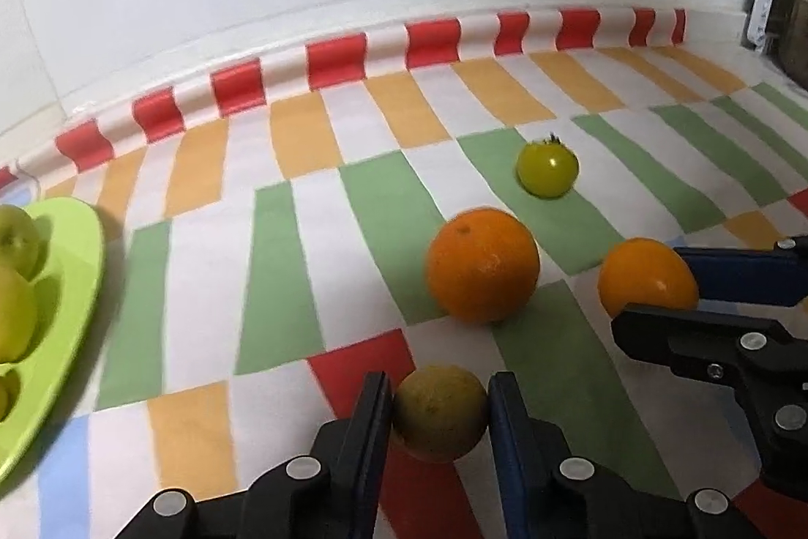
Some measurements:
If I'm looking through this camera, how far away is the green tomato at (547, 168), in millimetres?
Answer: Depth: 202 millimetres.
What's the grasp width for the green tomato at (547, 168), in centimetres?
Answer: About 2.9 centimetres, judging by the image.
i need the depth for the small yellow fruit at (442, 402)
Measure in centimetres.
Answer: It's about 11.2 centimetres away.
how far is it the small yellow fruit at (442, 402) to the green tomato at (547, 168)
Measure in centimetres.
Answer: Around 13.2 centimetres, point to point.
